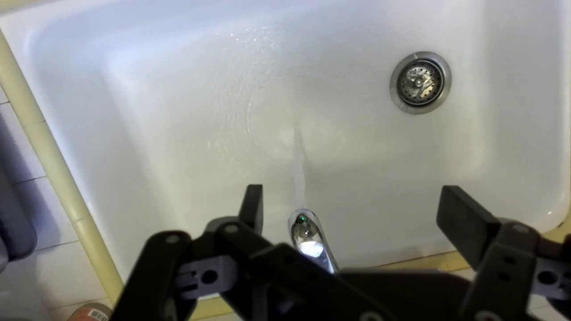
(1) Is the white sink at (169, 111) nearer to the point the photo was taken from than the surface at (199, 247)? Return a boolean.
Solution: false
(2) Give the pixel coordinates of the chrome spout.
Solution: (308, 234)
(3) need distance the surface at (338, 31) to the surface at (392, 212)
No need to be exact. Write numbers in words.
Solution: thirty-six centimetres
